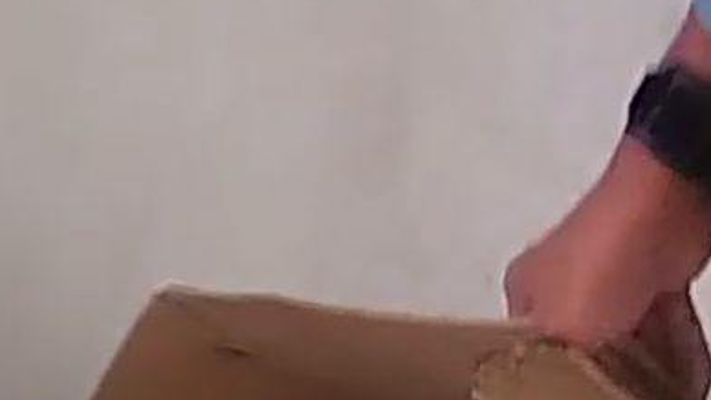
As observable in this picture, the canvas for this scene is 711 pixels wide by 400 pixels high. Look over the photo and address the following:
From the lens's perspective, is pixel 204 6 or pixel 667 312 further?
pixel 204 6

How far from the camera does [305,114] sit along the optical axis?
1789 mm

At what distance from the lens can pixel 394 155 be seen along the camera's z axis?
1.74 meters

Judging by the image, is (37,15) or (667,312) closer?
(667,312)

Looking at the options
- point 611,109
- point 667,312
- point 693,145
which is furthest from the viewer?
point 611,109

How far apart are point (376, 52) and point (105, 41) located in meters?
0.38

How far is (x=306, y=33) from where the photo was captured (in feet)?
6.09

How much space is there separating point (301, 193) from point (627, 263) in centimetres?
119.4

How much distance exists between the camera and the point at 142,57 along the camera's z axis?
186.6 centimetres

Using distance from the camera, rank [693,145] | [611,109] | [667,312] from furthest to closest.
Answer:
1. [611,109]
2. [667,312]
3. [693,145]

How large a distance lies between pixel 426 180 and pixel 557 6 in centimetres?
33.1

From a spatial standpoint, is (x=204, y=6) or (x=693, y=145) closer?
(x=693, y=145)

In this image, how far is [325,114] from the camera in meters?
1.79

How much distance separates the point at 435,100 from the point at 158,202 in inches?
15.59

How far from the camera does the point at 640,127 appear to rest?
52.0 centimetres

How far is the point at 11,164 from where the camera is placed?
6.020 feet

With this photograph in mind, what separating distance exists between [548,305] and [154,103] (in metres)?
1.37

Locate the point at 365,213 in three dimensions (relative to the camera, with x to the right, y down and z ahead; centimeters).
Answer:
(1.3, 1.8, 167.9)

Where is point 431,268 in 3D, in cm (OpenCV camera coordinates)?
(9.2, 8.3, 159.9)

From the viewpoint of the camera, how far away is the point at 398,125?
5.799ft

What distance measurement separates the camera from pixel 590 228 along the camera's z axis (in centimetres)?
53.6

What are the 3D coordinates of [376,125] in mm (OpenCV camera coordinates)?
(28, -98, 1769)

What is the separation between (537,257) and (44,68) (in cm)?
140.7
